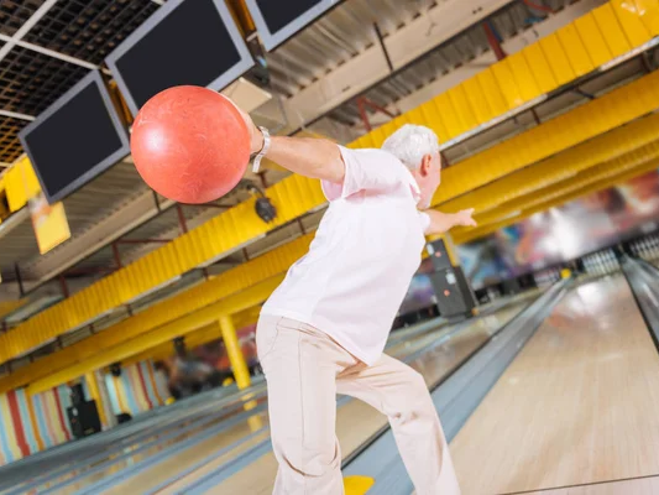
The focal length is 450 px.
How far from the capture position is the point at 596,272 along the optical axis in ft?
47.0

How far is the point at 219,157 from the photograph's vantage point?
0.93 metres

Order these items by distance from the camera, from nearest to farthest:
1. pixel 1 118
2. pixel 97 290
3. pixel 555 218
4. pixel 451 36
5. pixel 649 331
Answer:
pixel 649 331 → pixel 1 118 → pixel 451 36 → pixel 97 290 → pixel 555 218

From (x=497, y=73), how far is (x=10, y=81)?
5.32 meters

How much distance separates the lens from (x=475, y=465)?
188 centimetres

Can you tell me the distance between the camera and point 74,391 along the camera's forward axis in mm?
12929

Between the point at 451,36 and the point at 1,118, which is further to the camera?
the point at 451,36

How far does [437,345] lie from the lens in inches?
266

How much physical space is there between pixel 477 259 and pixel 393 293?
16581mm

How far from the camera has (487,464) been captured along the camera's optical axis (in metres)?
1.86

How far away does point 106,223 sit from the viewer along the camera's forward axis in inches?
349

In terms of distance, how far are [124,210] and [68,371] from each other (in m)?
8.36

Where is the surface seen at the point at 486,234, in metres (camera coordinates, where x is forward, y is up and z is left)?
(16.48, 0.48, -5.76)

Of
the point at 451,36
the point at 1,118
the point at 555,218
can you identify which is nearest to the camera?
the point at 1,118

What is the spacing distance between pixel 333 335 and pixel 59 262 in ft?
35.5

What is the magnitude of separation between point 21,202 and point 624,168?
12.8 meters

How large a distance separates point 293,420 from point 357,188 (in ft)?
1.98

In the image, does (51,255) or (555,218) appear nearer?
(51,255)

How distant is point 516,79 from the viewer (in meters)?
5.39

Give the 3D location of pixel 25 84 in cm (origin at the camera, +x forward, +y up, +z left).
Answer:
(436, 161, 301)

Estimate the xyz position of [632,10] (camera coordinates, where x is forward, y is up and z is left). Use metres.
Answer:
(4.71, 2.47, -3.16)

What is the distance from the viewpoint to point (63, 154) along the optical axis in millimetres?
4363

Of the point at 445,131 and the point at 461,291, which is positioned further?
the point at 461,291
